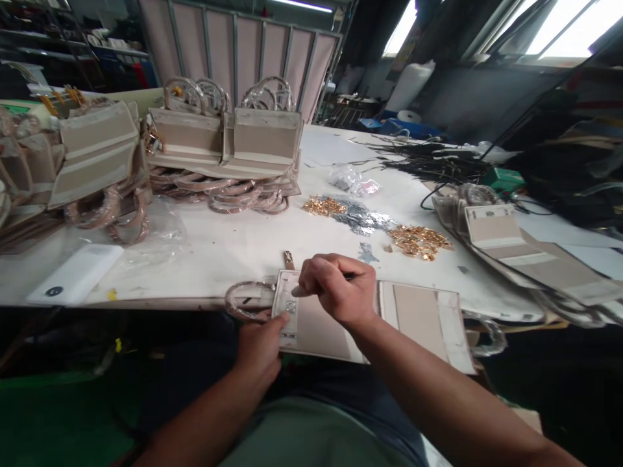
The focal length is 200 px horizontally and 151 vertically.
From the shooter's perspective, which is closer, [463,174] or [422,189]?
[422,189]

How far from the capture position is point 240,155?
23.46 inches

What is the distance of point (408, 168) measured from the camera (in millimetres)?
1175

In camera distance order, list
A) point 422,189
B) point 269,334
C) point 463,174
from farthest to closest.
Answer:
point 463,174 > point 422,189 > point 269,334

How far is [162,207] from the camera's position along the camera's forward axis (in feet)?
1.505

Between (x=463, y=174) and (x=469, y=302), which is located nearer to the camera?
(x=469, y=302)

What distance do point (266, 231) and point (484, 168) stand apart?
4.569 ft

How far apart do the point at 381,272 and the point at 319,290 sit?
1.094 ft

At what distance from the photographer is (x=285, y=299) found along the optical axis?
38.4 centimetres

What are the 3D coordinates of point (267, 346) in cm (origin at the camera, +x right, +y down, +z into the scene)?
(-6.3, 21.3, 28.1)

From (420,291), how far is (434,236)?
302 millimetres

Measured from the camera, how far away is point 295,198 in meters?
0.676

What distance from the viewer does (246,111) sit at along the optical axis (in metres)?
0.526

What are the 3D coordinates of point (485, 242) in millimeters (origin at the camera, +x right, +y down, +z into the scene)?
(495, 34, 679)

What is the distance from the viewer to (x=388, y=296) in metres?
0.447

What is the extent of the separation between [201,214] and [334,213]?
1.283 ft

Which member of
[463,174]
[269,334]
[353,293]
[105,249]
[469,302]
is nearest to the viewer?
[353,293]

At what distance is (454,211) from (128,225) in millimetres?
930

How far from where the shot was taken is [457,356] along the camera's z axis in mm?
412

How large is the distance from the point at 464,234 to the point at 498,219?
13.5cm

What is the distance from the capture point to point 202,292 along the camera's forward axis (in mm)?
354

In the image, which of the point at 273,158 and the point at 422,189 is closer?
the point at 273,158

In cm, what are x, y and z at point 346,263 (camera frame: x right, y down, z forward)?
(3.7, 4.5, 23.3)
